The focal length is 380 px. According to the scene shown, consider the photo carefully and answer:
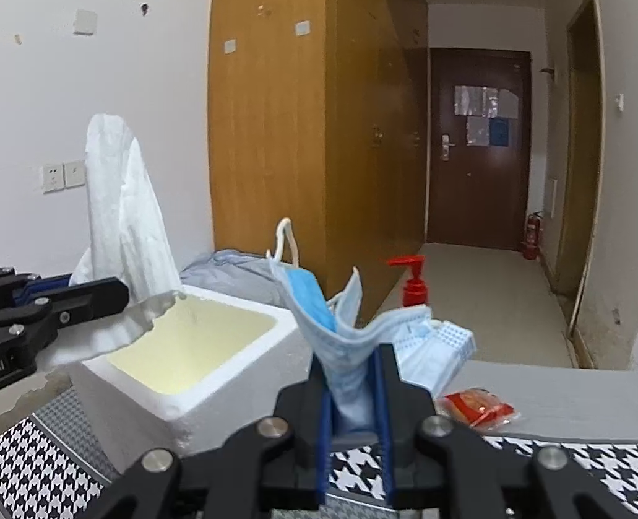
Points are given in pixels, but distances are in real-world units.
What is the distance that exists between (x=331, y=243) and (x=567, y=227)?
1870 mm

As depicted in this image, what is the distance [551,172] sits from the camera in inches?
111.54

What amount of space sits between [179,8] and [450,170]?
119.17 inches

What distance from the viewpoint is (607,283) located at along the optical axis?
138.7cm

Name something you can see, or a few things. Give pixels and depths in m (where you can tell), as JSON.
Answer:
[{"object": "box", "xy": [204, 392], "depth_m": 0.235}, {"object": "red pump bottle", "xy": [414, 280], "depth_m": 0.381}, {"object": "red packet", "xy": [476, 407], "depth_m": 0.391}, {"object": "blue face mask", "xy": [327, 320]}, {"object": "houndstooth-patterned table", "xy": [43, 466]}]

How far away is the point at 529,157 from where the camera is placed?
3.212 meters

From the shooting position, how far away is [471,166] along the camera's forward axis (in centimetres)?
349.1

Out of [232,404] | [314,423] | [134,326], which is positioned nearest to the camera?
[314,423]

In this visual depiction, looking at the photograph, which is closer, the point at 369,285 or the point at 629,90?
the point at 629,90

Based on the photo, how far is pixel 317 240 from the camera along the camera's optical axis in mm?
1554

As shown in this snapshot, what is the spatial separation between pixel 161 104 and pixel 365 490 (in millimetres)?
1486

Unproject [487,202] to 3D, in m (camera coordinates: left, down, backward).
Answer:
(-1.687, -0.579, -3.524)

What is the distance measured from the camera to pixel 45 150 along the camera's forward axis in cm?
92.5

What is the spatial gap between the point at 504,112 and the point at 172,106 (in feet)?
10.225

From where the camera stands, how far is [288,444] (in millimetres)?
73

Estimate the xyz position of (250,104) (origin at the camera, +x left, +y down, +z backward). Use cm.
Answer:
(29.8, -65.4, -150.0)

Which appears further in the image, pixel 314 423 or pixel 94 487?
pixel 94 487

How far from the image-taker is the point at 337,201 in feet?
5.270
